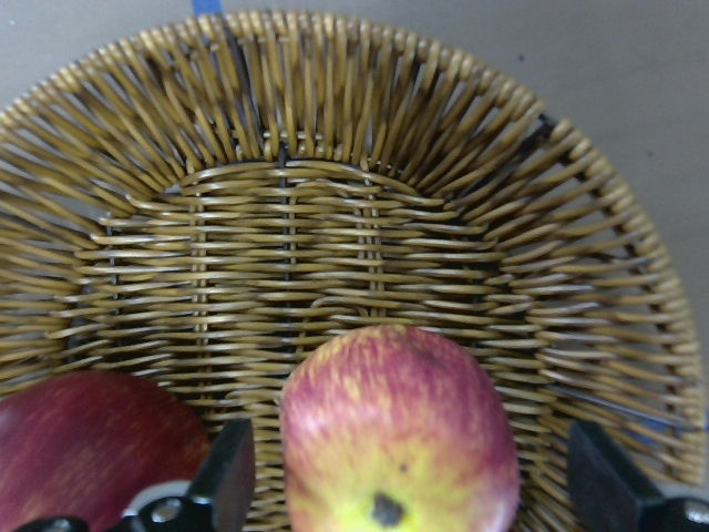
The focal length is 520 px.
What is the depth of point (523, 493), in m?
0.206
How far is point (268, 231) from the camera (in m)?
0.197
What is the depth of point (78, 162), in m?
0.177
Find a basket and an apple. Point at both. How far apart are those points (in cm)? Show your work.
Basket: pixel (239, 187), depth ~ 19.4 cm
Apple: pixel (397, 432), depth ~ 13.5 cm
Difference across the image ~ 9.1 cm
Depth difference = 19.4 - 13.5 = 5.9 cm
Total distance = sqrt(difference across the image**2 + depth difference**2) = sqrt(9.1**2 + 5.9**2) = 10.8 cm
